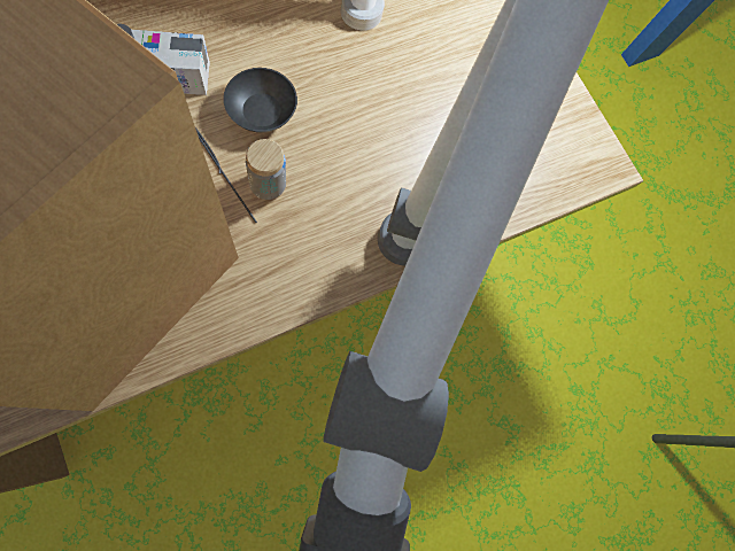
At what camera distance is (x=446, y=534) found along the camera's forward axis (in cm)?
148.6

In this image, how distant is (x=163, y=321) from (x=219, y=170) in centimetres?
27.9

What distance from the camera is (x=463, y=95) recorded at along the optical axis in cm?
50.8

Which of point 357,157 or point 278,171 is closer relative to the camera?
point 278,171

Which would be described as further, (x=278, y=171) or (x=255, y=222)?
(x=255, y=222)

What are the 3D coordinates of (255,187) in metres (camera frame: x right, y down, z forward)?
(-0.180, -0.141, 0.835)

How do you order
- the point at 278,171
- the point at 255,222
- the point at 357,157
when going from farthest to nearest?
the point at 357,157 > the point at 255,222 > the point at 278,171

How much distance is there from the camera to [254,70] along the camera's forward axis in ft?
2.948

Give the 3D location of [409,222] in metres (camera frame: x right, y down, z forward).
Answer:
(0.059, -0.077, 0.755)

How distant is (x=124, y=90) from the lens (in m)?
0.397

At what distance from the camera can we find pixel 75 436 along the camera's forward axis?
1.418m

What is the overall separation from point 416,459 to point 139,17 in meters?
0.937

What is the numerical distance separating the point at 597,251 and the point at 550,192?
0.951 metres

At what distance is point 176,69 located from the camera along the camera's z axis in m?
0.843

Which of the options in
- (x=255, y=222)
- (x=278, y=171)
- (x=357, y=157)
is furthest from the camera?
(x=357, y=157)

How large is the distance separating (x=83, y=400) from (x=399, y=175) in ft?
1.969

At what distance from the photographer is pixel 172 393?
1.484m

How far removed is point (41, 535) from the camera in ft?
4.412

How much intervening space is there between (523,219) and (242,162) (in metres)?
0.495

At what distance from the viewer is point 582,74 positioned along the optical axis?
1981mm

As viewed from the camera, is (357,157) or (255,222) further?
(357,157)

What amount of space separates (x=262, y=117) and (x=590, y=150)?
1.972 feet

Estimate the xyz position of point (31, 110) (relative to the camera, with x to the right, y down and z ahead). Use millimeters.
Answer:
(-251, -123, 382)
